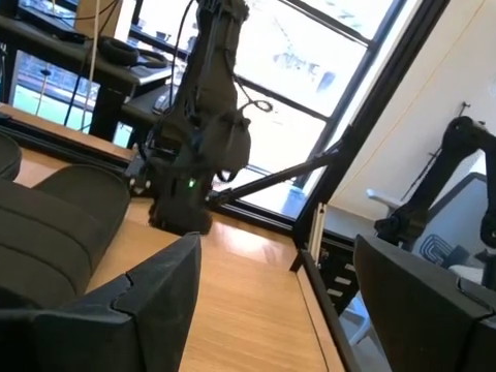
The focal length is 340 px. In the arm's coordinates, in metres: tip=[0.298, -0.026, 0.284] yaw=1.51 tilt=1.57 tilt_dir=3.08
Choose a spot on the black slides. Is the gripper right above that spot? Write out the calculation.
Black slides: pixel (0, 227)
Spot straight below the gripper: below the image
Gap right in the image ≈ -0.125 m
Gap up in the image ≈ 0.079 m
Image right, in the arm's axes = (cos(yaw), sin(yaw)) = (cos(1.51), sin(1.51)) = (0.061, 0.998)
Image up, in the arm's axes = (-sin(yaw), cos(yaw)) = (-0.998, 0.061)
Move = gap right · image right + gap up · image up = -0.125 · (0.061, 0.998) + 0.079 · (-0.998, 0.061) = (-0.086, -0.120) m
Goal = tip + move = (0.298, -0.026) + (-0.086, -0.120) = (0.212, -0.146) m
Distance to move = √((-0.086)² + (-0.120)²) = 0.148 m
Lined up (within 0.02 m)? 0.148 ≥ 0.02, so no
